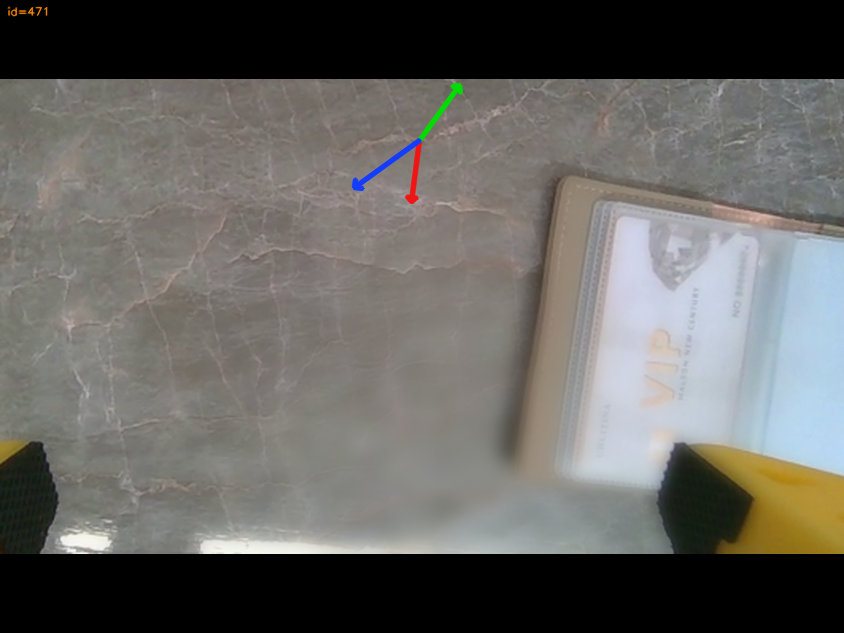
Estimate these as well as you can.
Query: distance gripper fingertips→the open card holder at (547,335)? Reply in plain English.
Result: I estimate 0.139 m.
